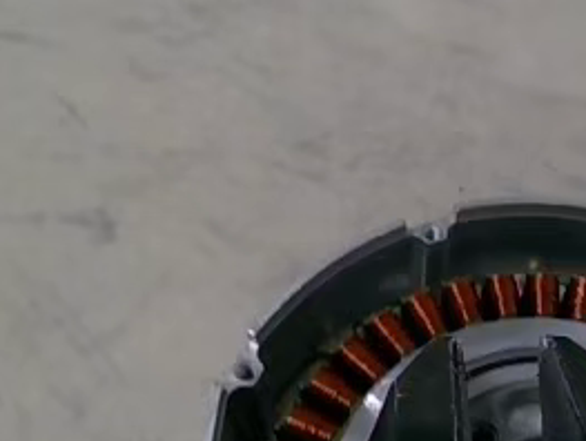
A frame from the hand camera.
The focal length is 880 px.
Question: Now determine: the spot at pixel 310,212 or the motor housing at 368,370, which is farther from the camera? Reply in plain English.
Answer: That's the spot at pixel 310,212.

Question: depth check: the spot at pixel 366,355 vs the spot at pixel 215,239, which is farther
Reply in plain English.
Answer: The spot at pixel 215,239 is farther.

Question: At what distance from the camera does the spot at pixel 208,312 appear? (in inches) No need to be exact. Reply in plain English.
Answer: It's roughly 5 inches from the lens.

